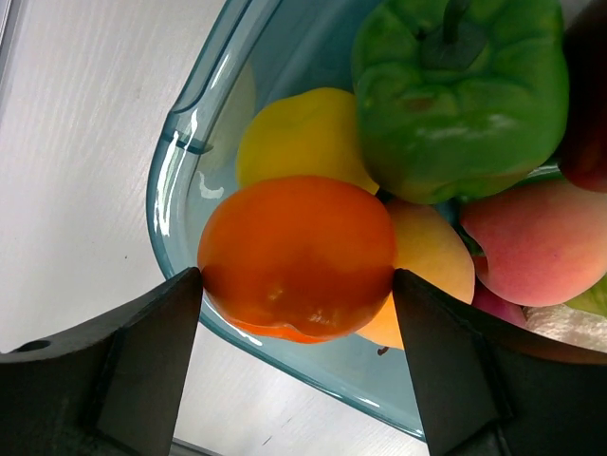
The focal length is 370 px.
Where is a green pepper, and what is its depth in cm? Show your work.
Location: (462, 85)
Opposite edges: (358, 101), (567, 101)
Size in pixels = 567 − 358 = 209 px
True size ≈ 6.4 cm
Depth = focal length × true size / size in pixels = 370 × 6.4 / 209 = 11.3 cm
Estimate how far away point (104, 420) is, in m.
0.076
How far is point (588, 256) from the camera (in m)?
0.175
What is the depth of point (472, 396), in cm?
8.3
